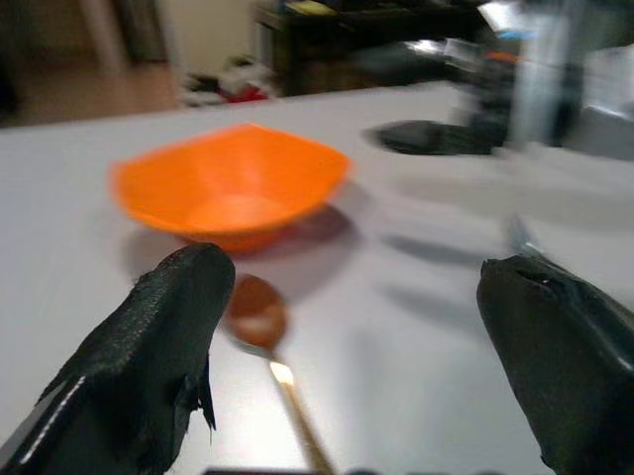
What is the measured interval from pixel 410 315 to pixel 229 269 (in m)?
0.18

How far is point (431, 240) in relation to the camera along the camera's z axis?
32.8 centimetres

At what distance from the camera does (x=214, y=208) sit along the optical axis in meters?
0.37

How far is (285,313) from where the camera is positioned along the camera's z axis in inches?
10.18

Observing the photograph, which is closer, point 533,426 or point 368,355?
point 533,426

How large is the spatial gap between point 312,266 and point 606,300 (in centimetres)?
23.9

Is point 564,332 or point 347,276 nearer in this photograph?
point 564,332

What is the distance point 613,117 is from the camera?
0.649 ft

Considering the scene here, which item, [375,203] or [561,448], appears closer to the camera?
[561,448]

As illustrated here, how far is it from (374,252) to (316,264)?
4.8 cm

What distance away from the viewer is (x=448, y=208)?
36.7 cm

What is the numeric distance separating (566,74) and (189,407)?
0.23 m

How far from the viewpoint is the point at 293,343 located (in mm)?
242

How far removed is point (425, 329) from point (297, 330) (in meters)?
0.08

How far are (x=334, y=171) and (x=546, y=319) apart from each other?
0.28 meters

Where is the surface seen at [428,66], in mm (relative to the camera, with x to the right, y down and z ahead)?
(63, -103, 237)

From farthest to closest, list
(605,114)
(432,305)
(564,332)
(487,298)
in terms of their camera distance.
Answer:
1. (432,305)
2. (605,114)
3. (487,298)
4. (564,332)

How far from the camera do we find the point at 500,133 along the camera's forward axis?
8.57 inches

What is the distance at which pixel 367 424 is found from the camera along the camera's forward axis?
0.20 m

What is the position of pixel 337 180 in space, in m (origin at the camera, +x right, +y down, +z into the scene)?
(0.013, -0.047, 0.322)

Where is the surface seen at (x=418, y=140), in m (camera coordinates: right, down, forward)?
(0.064, -0.066, 0.264)

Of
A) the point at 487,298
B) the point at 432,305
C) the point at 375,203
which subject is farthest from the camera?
the point at 375,203

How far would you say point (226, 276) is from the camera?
102mm
